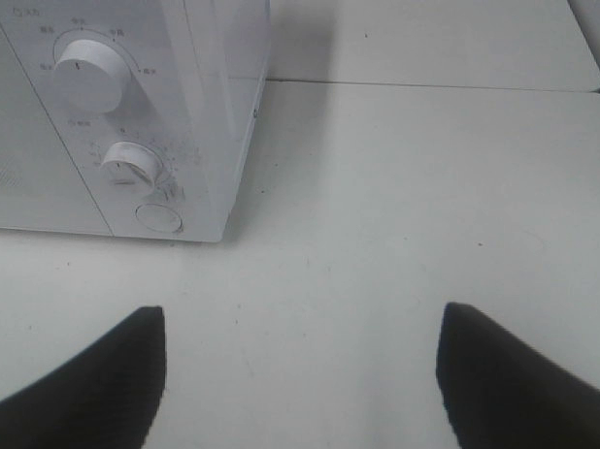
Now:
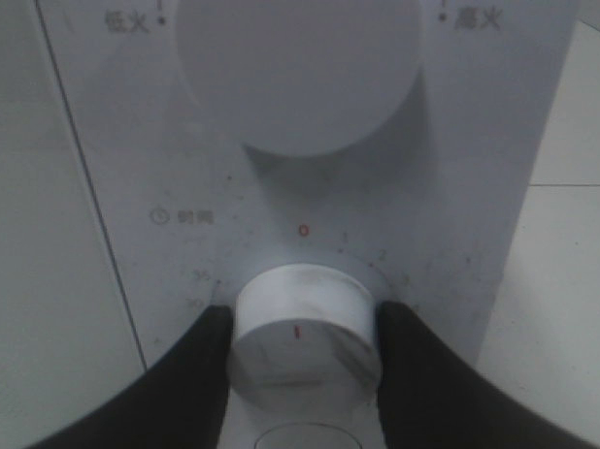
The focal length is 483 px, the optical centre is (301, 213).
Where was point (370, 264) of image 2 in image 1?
[149, 143]
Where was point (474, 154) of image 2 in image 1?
[167, 109]
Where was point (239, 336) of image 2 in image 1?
[102, 164]
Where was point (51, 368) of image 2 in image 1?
[44, 179]
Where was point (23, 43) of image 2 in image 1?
[13, 73]
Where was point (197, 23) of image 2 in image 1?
[58, 83]
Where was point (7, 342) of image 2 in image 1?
[25, 168]
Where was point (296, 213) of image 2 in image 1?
[116, 126]
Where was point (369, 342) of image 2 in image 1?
[145, 170]
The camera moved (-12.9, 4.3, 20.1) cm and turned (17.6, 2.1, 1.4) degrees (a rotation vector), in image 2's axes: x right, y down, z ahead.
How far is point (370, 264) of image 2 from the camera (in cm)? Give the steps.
In image 1: (149, 143)
Lens distortion: small
Without the rotation = (149, 143) rotated by (-17.6, -2.1, -1.4) degrees = (129, 297)
Shift in x = 129 − 370 = -241 px
Pixels from centre = 129 − 301 = -172 px
Depth = (focal length × move right − pixels from centre × move ahead) ÷ shift = (483 × (-12.9) − (-172) × 20.1) ÷ (-241) = (-6230.7 − (-3457.2)) ÷ (-241) = -2773.5 ÷ (-241) = 11.5 cm
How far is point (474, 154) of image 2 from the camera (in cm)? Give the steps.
In image 1: (167, 109)
Lens distortion: small
Without the rotation = (167, 109) rotated by (-17.6, -2.1, -1.4) degrees = (149, 262)
Shift in x = 149 − 474 = -325 px
Pixels from centre = 149 − 301 = -152 px
Depth = (focal length × move right − pixels from centre × move ahead) ÷ shift = (483 × (-12.9) − (-152) × 20.1) ÷ (-325) = (-6230.7 − (-3055.2)) ÷ (-325) = -3175.5 ÷ (-325) = 9.8 cm
